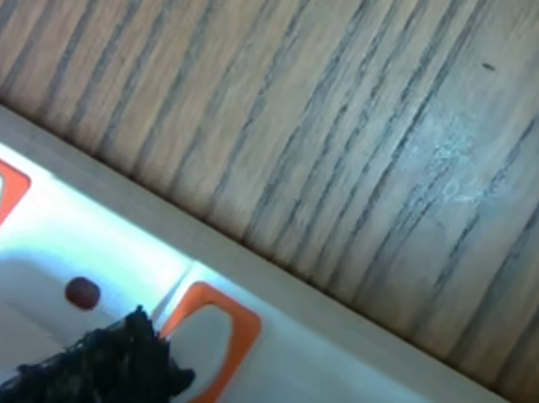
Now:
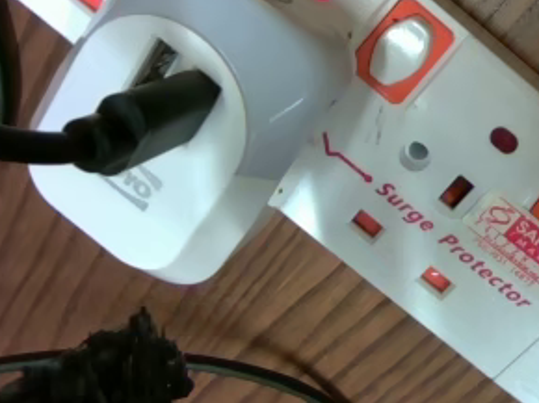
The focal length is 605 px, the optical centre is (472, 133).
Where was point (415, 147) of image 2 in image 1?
out of view
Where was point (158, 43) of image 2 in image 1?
out of view
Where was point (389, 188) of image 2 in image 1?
out of view
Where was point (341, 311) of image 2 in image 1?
out of view
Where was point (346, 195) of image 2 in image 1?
out of view
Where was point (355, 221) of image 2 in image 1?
out of view
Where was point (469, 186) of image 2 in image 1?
out of view
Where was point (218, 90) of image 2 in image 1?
out of view
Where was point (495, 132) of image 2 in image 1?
out of view
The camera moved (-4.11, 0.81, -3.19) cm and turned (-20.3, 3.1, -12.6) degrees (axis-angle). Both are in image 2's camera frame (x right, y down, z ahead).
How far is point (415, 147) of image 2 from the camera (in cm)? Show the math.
In image 1: out of view, so can't triangulate
Estimated depth ~ 14.0 cm
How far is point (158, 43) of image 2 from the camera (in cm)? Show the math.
In image 1: out of view, so can't triangulate
Estimated depth ~ 10.6 cm
